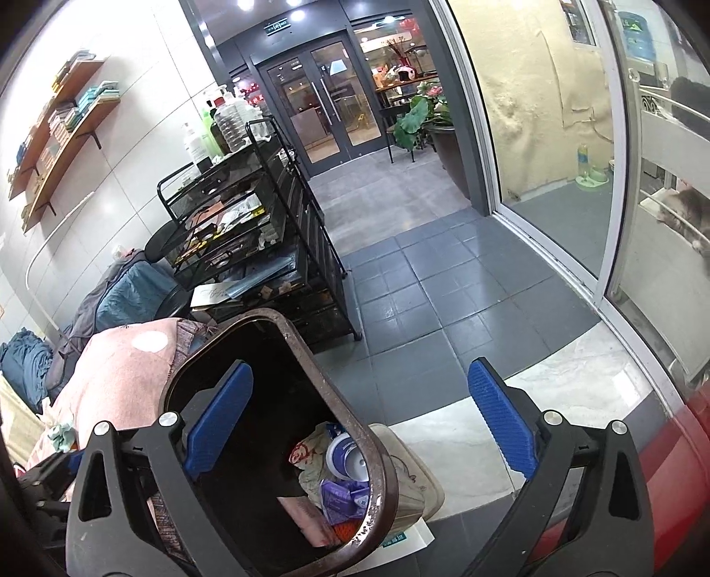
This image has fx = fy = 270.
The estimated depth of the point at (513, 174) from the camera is 1178 millimeters.
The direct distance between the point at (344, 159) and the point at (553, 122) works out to 3320 millimeters.
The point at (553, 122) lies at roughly 1024 millimeters from the camera.
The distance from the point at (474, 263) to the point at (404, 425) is 784 millimeters.
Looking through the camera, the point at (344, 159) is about 3886 millimeters away.
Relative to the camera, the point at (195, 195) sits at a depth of 653 millimeters.
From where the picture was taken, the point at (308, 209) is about 1028 millimeters away.
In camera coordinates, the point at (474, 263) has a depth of 1175 millimeters.
